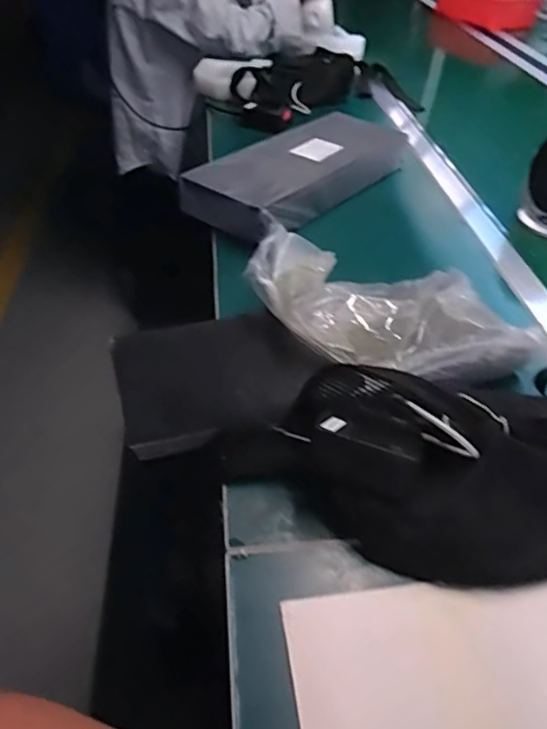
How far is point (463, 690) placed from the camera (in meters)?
0.335

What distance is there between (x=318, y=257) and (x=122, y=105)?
107.9cm

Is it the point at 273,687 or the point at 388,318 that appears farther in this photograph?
the point at 388,318

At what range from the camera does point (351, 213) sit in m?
1.087

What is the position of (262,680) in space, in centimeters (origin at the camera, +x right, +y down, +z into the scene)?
(-0.6, 18.9, 32.9)

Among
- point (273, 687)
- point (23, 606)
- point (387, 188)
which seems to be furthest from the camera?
point (23, 606)

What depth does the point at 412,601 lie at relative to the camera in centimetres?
36.4

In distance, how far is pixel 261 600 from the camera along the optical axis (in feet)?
1.179

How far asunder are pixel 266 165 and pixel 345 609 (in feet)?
1.877

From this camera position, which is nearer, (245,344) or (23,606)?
(245,344)

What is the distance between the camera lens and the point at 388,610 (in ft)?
1.182

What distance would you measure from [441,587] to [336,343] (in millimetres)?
214

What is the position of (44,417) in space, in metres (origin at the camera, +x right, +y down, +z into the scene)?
(-0.568, 0.131, 1.372)

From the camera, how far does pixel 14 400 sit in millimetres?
1400

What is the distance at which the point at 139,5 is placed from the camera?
1.262m

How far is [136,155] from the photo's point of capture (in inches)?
57.54

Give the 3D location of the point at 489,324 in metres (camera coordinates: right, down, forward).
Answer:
(0.209, -0.039, 0.534)

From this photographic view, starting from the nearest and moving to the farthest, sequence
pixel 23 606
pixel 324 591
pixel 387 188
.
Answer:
pixel 324 591 < pixel 387 188 < pixel 23 606

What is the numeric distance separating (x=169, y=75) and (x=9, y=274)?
83.4 cm

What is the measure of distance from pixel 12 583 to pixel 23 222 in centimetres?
107.5

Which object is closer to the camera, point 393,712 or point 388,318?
point 393,712

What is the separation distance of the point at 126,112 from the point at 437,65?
1.261 metres

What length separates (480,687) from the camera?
33.6cm
